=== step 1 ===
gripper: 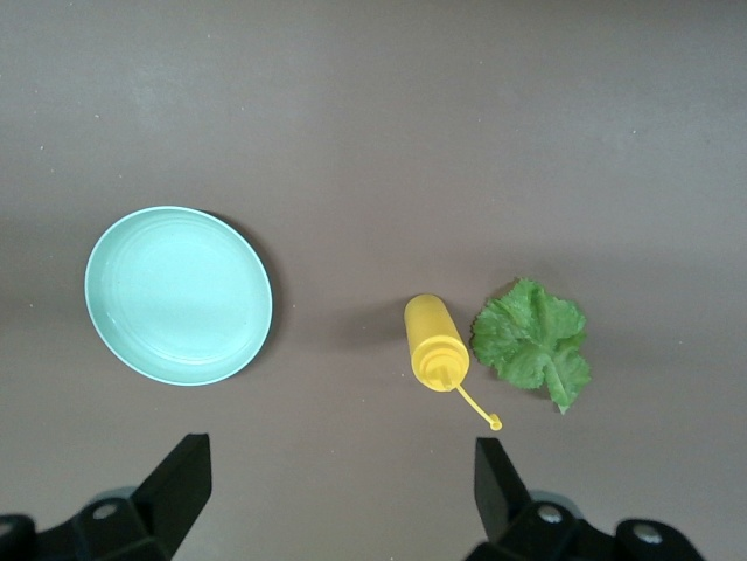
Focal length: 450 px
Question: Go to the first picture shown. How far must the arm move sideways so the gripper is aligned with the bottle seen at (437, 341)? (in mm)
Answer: right by 62

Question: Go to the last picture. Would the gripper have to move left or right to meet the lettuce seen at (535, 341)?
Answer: right

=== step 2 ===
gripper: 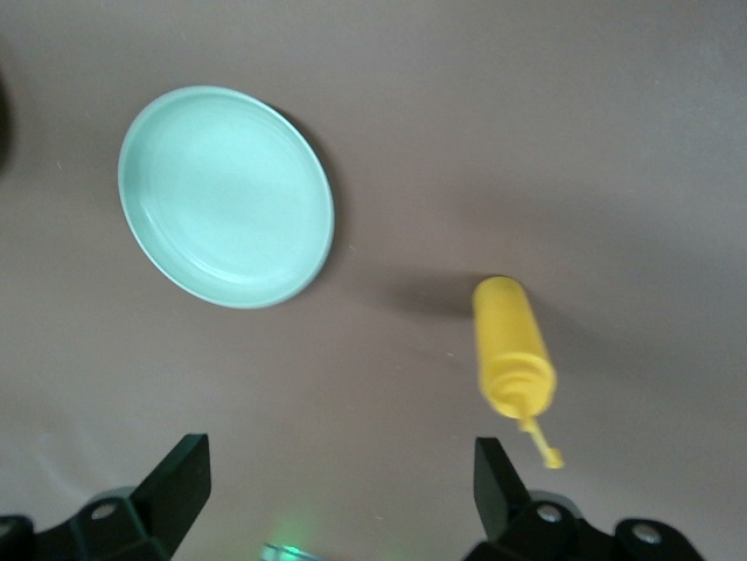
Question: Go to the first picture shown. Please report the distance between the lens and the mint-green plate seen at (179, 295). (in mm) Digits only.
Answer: 493

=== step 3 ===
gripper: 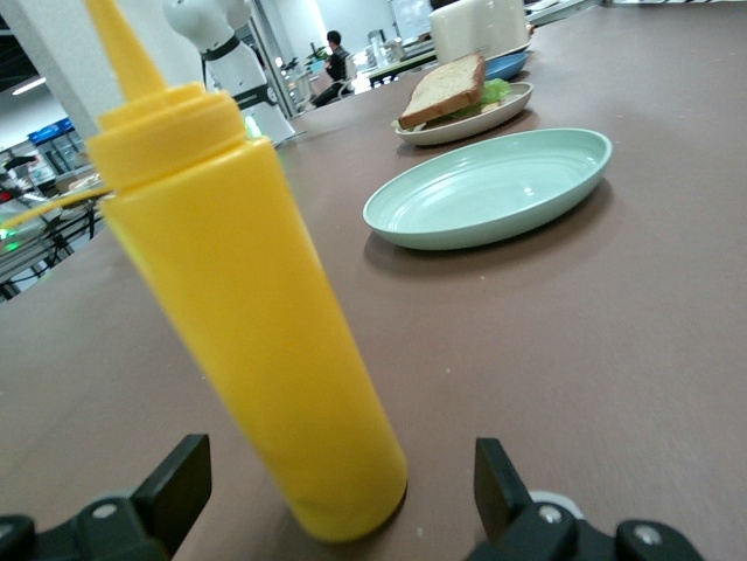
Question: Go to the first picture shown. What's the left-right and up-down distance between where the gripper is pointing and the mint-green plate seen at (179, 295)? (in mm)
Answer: left by 202, then up by 7

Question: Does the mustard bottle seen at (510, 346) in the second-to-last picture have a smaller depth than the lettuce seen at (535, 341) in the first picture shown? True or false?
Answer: True.

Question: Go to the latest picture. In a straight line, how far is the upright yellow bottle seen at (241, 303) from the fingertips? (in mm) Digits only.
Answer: 79

